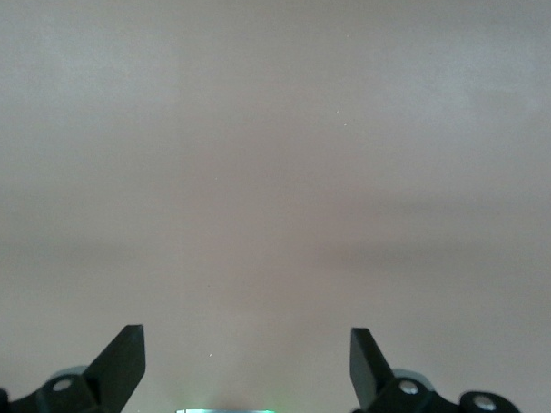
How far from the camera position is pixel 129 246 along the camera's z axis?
59.5 cm

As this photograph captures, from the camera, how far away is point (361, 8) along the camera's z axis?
520mm

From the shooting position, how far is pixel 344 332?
0.651 m

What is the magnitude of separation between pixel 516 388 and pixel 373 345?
78.4 centimetres

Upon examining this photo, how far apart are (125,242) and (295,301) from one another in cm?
31.2

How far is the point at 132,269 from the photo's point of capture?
604 mm

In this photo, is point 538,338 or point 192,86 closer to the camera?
point 192,86

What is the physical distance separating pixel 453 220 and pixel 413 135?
0.545 feet

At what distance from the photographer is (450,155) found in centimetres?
57.9

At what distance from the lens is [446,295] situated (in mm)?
640

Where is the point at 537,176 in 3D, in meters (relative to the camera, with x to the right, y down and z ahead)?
(0.445, -0.051, 0.592)

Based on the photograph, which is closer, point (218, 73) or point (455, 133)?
point (218, 73)

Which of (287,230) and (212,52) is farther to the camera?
(287,230)

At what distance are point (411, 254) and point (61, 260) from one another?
0.608m

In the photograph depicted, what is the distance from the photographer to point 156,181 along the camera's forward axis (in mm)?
570

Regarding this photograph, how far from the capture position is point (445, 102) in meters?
0.558

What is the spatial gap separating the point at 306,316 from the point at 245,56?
45.2cm

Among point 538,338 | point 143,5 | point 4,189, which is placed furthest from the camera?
point 538,338

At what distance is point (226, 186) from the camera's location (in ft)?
1.893

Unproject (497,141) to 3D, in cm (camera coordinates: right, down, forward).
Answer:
(36.6, -10.8, 57.6)

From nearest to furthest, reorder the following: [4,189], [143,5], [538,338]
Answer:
[143,5], [4,189], [538,338]

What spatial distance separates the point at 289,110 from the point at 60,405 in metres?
0.506

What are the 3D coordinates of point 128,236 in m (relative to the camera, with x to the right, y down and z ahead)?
(-0.248, 0.051, 0.590)
